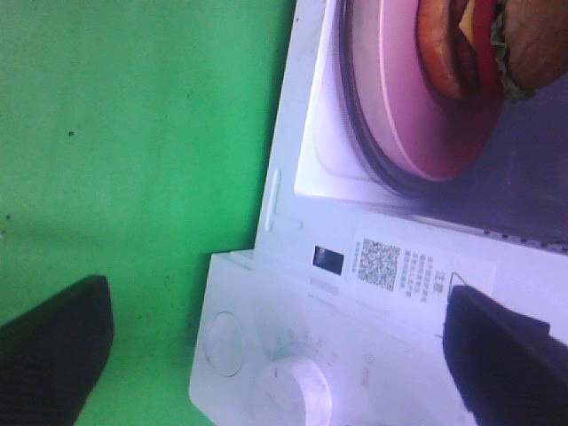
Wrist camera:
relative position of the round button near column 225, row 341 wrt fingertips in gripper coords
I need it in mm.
Left 33 mm, down 104 mm and forward 118 mm.
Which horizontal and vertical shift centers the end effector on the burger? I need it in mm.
Right 142 mm and up 58 mm.
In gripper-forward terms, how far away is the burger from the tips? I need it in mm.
Around 203 mm.
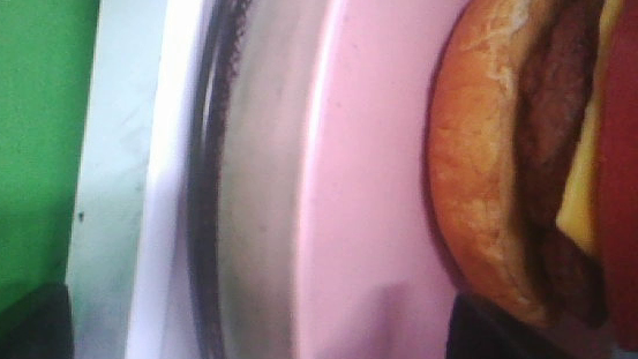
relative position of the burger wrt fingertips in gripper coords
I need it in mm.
Right 66 mm, up 33 mm and forward 37 mm.
